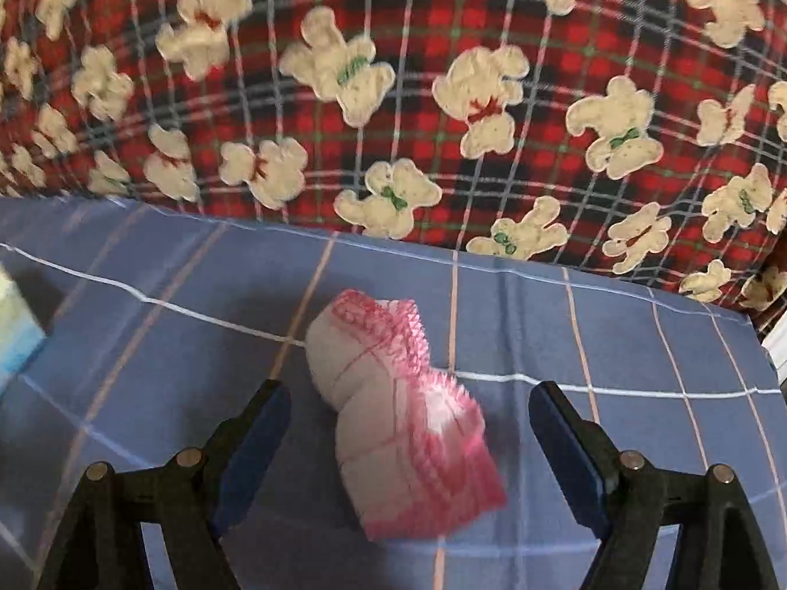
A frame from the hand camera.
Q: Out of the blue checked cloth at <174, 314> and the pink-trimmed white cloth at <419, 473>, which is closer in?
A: Should be the pink-trimmed white cloth.
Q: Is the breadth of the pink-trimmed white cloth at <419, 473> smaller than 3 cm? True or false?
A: False.
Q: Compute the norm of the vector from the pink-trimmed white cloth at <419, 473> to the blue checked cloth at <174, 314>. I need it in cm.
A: It comes to 17.2 cm.
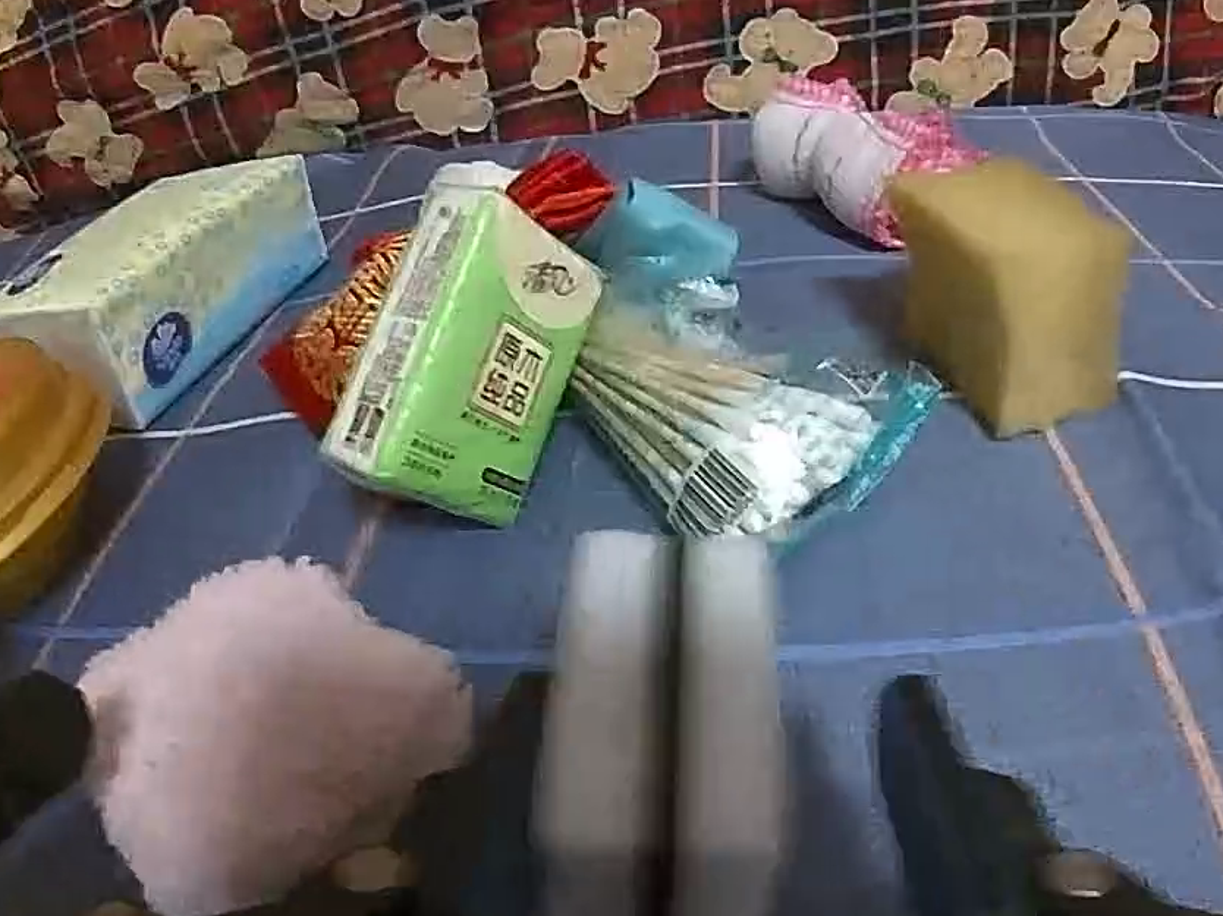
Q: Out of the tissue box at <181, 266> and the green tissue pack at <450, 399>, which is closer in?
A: Should be the green tissue pack.
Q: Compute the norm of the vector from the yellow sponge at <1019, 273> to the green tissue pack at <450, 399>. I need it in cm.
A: It comes to 13.7 cm.
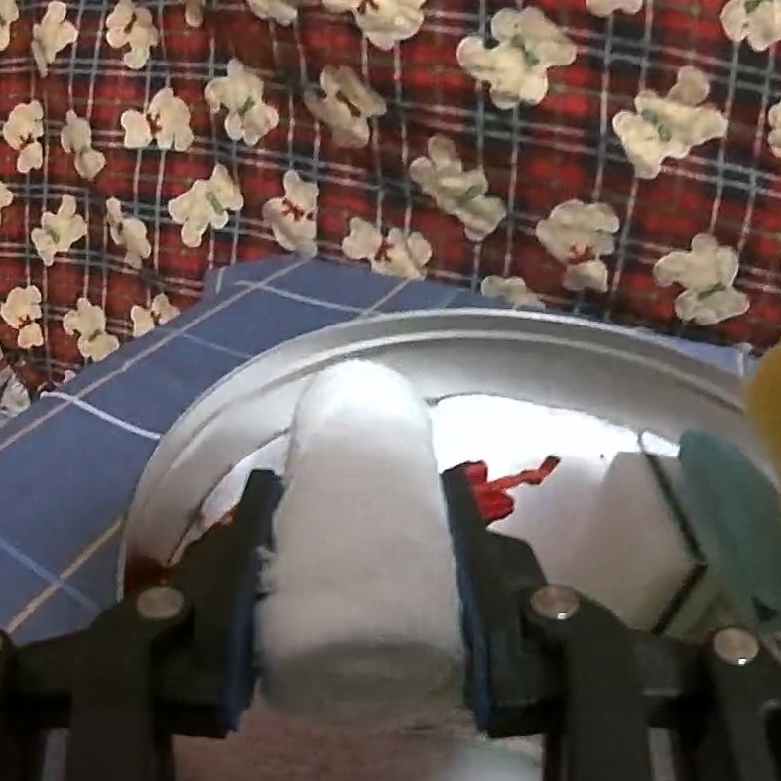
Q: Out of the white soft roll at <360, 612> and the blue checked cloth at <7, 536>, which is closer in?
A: Should be the white soft roll.
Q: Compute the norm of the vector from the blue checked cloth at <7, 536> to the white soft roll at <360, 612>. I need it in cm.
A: It comes to 20.0 cm.
